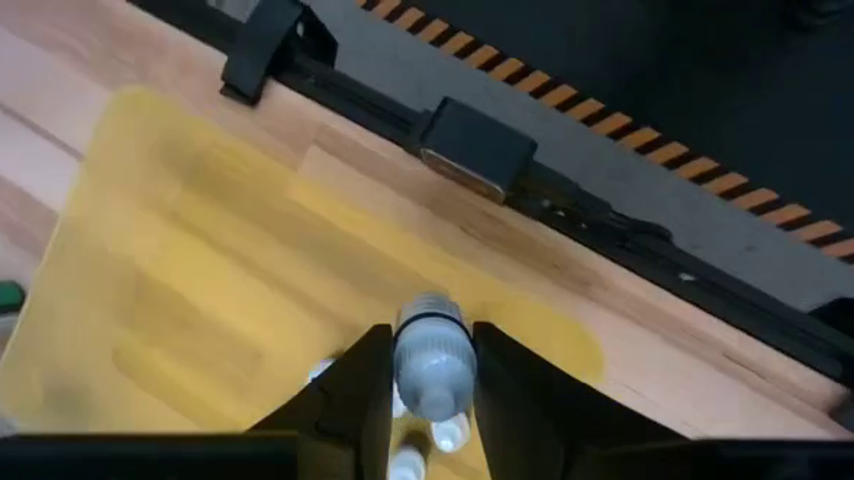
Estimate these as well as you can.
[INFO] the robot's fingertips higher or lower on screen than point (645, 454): Higher.
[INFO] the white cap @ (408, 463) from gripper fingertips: 142 millimeters.
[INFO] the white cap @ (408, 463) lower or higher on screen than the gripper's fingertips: Lower.
